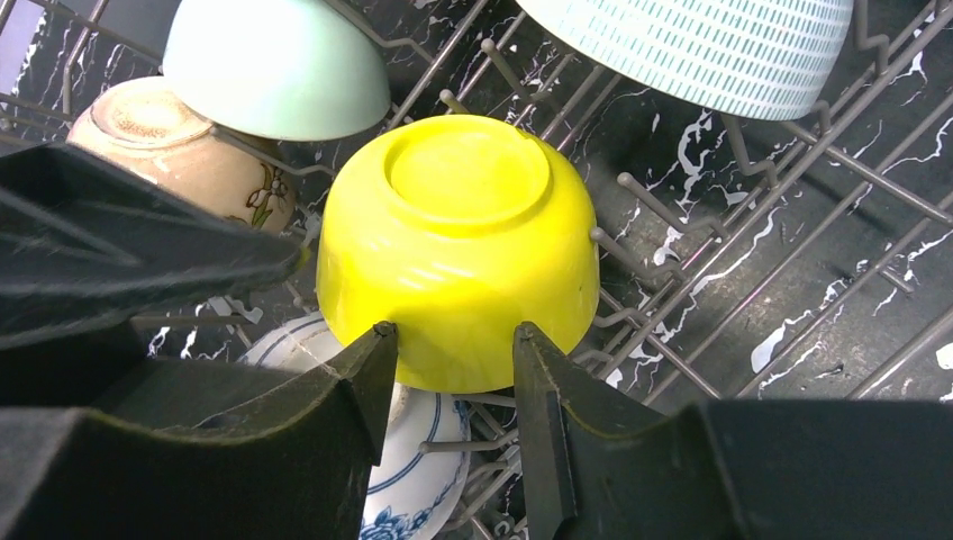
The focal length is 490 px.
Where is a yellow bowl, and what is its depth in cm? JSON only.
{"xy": [457, 255], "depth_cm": 14.4}
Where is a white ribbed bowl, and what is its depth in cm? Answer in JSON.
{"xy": [736, 55], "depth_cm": 12.5}
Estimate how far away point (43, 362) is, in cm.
14.1
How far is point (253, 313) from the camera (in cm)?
28.9
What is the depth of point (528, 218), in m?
0.149
